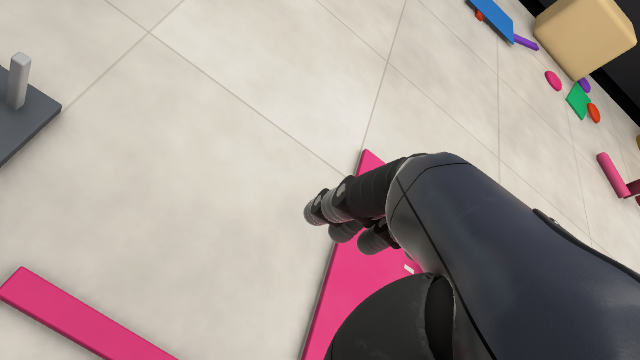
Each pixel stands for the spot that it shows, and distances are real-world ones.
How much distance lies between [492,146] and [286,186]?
20.89 inches

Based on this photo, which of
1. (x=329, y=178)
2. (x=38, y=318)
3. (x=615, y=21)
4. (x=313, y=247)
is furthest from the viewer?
(x=615, y=21)

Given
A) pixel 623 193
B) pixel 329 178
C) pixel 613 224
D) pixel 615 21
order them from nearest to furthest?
pixel 329 178 < pixel 613 224 < pixel 623 193 < pixel 615 21

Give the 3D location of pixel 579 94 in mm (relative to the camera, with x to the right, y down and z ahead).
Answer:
(819, -270, 1375)

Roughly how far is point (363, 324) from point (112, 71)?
1.396 ft

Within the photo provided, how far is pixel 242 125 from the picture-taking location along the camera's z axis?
1.661 ft

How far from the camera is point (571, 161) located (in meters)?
1.088

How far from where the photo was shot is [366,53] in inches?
29.21

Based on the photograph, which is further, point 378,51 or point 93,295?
point 378,51

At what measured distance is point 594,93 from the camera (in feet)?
4.996

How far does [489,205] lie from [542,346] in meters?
0.040

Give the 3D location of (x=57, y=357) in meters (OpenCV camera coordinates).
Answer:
(-0.186, 0.126, 0.308)

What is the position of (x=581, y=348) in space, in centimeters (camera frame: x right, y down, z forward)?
(4.0, 2.6, 6.7)

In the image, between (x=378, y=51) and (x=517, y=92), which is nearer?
(x=378, y=51)

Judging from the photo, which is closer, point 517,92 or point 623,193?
point 517,92

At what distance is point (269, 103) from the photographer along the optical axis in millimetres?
549

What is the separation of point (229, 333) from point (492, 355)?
0.348 m

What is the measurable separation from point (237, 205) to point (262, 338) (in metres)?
0.134

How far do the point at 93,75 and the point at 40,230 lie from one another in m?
0.165

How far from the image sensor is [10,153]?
338 mm

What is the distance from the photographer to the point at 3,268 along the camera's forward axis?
31.3cm

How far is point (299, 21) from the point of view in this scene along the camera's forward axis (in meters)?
0.668

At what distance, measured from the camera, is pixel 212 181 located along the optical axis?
0.449m
